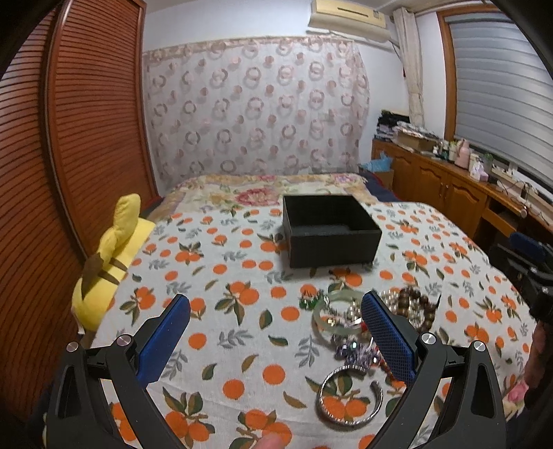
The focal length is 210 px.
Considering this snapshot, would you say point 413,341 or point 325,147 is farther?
point 325,147

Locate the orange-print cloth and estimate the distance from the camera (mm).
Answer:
(221, 276), 282 mm

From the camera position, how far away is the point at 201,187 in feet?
4.156

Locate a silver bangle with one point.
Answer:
(349, 397)

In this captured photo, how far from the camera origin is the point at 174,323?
0.086 metres

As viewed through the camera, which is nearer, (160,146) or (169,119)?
(169,119)

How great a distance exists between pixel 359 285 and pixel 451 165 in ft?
5.727

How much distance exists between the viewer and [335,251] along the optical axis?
279mm

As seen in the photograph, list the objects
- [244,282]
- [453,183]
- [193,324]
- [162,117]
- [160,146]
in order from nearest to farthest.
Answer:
1. [193,324]
2. [244,282]
3. [453,183]
4. [162,117]
5. [160,146]

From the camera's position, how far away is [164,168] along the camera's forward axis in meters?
1.987

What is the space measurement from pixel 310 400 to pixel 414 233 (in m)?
0.362

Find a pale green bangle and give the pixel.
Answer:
(328,313)

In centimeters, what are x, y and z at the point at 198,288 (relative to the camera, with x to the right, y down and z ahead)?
(-10.2, 7.0, 26.3)

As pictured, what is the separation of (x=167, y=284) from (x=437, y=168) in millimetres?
1799

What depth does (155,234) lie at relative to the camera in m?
0.373

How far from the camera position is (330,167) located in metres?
2.203

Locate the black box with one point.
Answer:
(330,230)

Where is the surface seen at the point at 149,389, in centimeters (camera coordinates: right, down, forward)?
(-12.5, 15.2, 13.9)

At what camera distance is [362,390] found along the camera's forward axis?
0.146 m

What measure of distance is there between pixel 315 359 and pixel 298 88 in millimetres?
2222

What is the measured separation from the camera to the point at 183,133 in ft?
6.007
